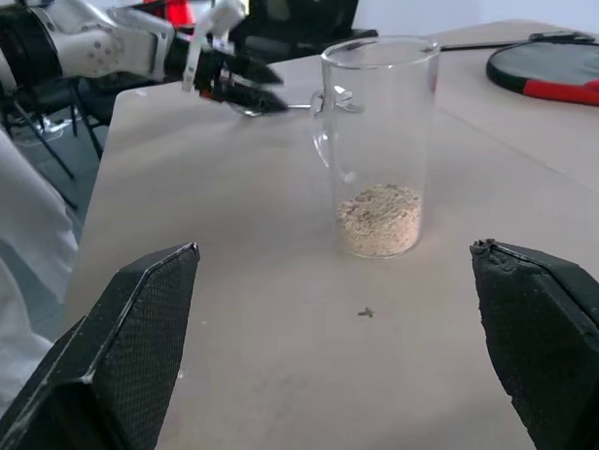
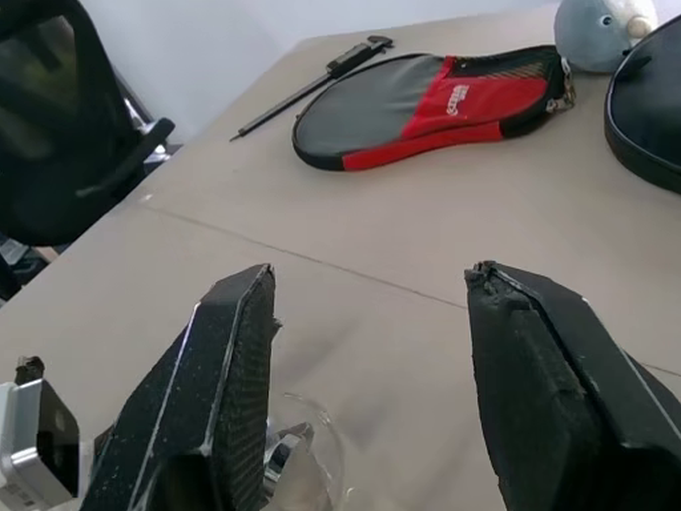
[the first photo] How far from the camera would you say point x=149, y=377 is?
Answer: 6.9 centimeters
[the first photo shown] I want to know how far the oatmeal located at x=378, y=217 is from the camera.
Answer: 23.6 centimeters
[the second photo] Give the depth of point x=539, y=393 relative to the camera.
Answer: 6.6 centimeters
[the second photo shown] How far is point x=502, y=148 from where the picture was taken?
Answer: 39.6 centimeters
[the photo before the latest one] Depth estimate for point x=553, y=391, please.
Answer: 6.7 centimeters
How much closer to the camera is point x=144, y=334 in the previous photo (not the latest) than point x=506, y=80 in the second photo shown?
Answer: 35.4 centimeters
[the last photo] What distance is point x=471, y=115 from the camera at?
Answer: 41.5 centimeters
